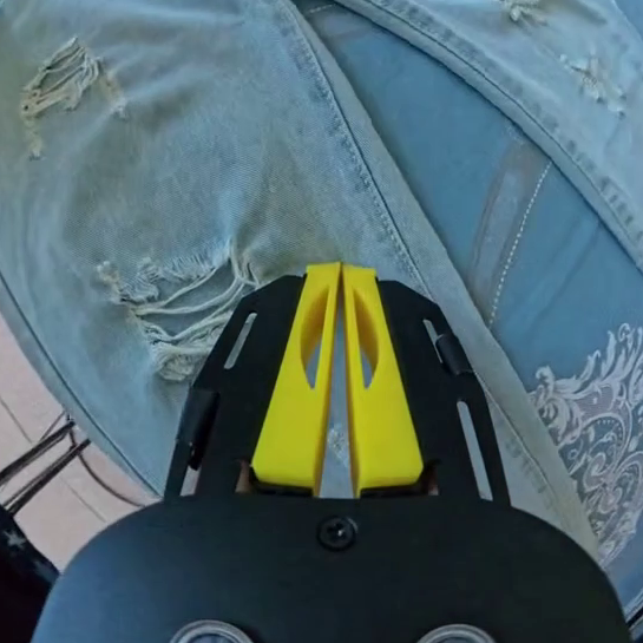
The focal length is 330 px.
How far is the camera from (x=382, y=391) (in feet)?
0.255

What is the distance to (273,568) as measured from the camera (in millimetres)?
45

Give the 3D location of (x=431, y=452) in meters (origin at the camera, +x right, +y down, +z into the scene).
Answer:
(0.023, 0.028, 0.066)

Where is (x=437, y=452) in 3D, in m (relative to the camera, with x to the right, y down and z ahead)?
(0.024, 0.028, 0.066)

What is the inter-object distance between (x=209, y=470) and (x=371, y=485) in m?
0.033

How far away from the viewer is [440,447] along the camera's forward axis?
0.066m

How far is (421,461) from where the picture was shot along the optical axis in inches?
2.54

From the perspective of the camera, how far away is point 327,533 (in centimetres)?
5.1

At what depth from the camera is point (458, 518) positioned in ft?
0.163

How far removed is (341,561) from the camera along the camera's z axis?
46 millimetres

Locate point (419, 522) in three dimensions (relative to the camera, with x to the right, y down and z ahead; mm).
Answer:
(16, 35, 50)

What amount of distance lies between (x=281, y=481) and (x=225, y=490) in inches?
0.44

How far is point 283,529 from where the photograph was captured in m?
0.050

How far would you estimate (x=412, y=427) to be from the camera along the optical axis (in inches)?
2.77

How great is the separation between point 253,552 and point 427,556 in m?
0.028
